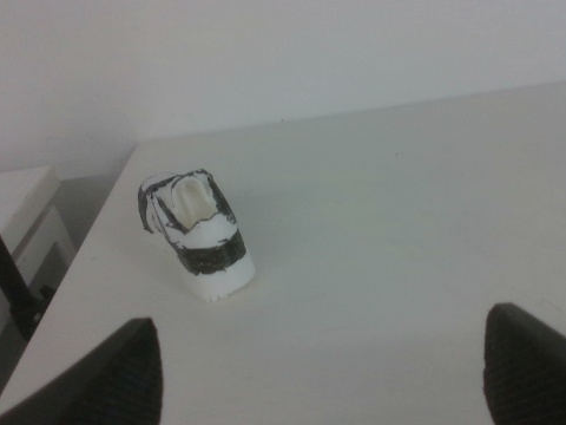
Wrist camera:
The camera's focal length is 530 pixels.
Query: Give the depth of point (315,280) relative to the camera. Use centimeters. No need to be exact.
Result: By my estimate, point (315,280) is 37 centimetres from the camera.
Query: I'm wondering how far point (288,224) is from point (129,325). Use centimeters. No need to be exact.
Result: In the real scene, point (129,325) and point (288,224) are separated by 32 centimetres, point to point.
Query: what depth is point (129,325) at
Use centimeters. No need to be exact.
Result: Measured from the camera, point (129,325) is 11 centimetres away.
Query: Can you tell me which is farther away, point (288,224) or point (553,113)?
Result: Of point (288,224) and point (553,113), the more distant from the viewpoint is point (553,113).
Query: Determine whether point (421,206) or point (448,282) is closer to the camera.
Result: When point (421,206) and point (448,282) are compared by distance to the camera, the closer is point (448,282).
